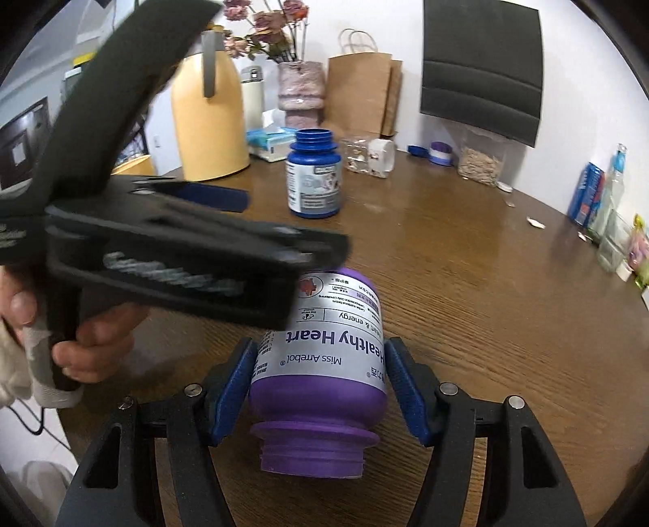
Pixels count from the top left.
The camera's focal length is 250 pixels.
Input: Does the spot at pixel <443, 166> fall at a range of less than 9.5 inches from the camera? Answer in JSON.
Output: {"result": false}
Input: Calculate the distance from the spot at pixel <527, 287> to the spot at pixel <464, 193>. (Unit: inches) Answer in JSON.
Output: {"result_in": 9.3}
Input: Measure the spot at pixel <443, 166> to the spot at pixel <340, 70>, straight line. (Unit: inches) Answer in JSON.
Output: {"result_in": 14.1}
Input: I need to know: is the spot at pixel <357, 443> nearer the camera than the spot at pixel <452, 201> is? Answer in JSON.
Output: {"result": true}
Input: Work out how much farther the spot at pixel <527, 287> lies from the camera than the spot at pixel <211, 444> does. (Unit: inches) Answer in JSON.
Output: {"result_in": 5.6}
